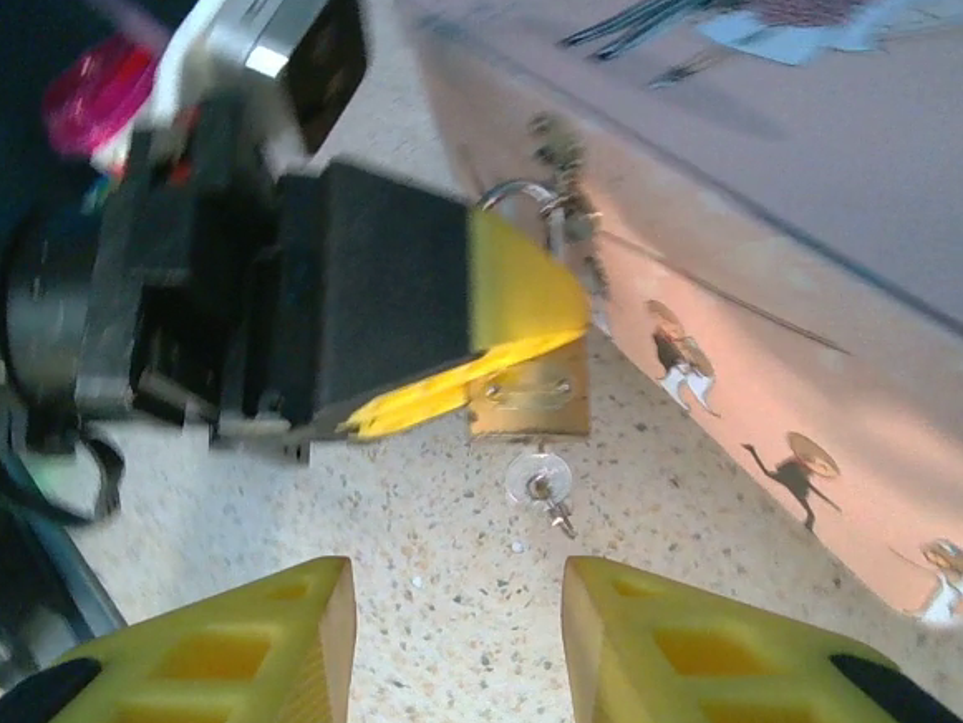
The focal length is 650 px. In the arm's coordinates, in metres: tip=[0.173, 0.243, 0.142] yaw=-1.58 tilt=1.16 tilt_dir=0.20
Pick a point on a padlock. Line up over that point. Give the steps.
Padlock: at (532, 397)
Spot straight below the gripper: (657, 717)
Gap right in the picture ~ 0.001 m
Gap up in the picture ~ 0.056 m
Picture right, in the arm's axes = (cos(yaw), sin(yaw)) = (cos(-1.58), sin(-1.58)) = (-0.009, -1.000)
Picture up, in the arm's axes = (-sin(yaw), cos(yaw)) = (1.000, -0.009)
Move = gap right * picture right + gap up * picture up = 0.001 * (-0.009, -1.000) + 0.056 * (1.000, -0.009) = (0.056, -0.002) m
Goal = tip + move = (0.173, 0.243) + (0.056, -0.002) = (0.229, 0.241) m
Length of the move = sqrt(0.056**2 + (-0.002)**2) = 0.056 m
Lined up before moving (within 0.02 m)? 0.056 >= 0.02, so no
